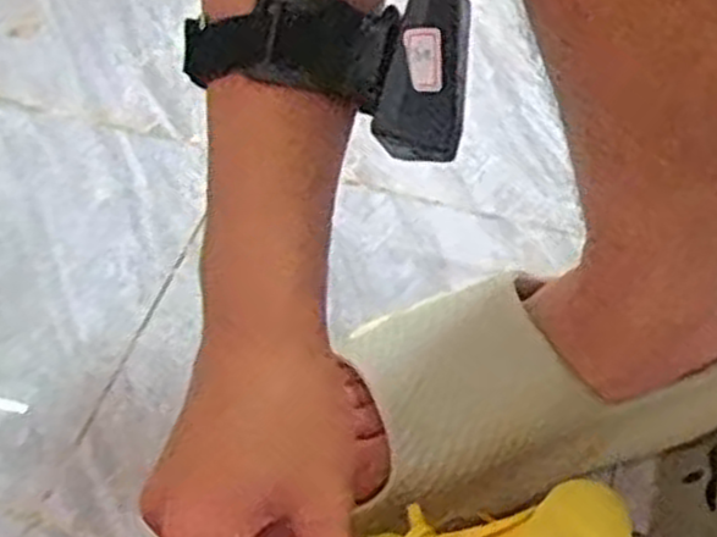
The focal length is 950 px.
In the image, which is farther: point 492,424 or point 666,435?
point 666,435

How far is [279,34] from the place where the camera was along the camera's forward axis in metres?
0.35

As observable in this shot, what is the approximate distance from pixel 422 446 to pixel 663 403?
0.15 metres

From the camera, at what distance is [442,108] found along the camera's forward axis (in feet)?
1.19

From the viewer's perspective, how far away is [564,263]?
67.5cm

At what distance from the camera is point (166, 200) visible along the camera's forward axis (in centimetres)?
69.2

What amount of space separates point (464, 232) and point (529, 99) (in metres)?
0.14

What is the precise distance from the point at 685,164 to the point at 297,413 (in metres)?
0.18

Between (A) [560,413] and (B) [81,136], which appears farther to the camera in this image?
(B) [81,136]

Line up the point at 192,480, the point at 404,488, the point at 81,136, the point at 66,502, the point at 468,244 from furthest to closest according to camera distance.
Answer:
the point at 81,136, the point at 468,244, the point at 66,502, the point at 404,488, the point at 192,480

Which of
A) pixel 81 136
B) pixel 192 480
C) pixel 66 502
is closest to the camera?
pixel 192 480

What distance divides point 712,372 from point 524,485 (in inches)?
5.28

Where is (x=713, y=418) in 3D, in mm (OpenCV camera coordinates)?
(212, 89, 570)

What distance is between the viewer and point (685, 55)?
1.094 ft

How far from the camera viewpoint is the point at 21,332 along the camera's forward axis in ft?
2.00

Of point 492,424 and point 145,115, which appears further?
point 145,115

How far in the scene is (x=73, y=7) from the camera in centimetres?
85.8

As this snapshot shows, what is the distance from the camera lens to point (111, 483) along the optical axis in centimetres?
54.2

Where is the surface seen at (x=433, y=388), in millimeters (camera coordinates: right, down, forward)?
(39, 63, 500)

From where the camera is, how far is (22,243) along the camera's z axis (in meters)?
0.66

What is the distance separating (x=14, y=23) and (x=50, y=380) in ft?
1.31

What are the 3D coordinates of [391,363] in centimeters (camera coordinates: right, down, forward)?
(1.8, 5.1, 51.0)

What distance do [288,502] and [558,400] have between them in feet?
0.62
